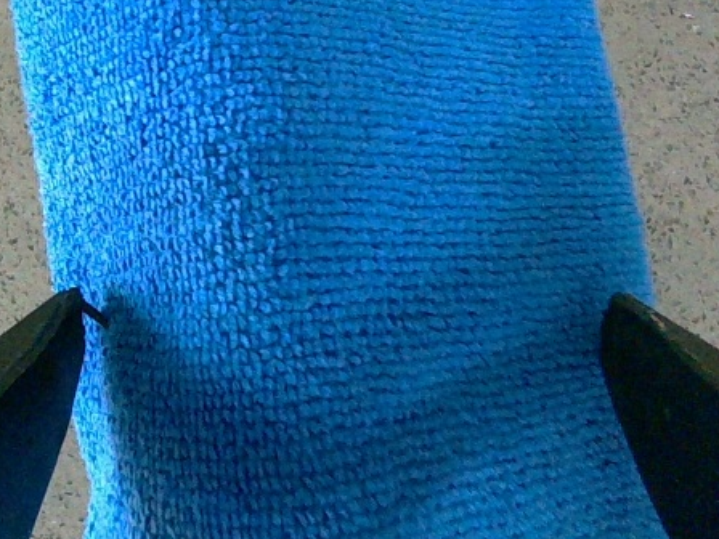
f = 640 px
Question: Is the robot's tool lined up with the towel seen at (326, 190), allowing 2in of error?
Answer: yep

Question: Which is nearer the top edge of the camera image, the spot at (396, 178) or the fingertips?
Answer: the spot at (396, 178)

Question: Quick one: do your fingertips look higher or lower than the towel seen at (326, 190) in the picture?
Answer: lower

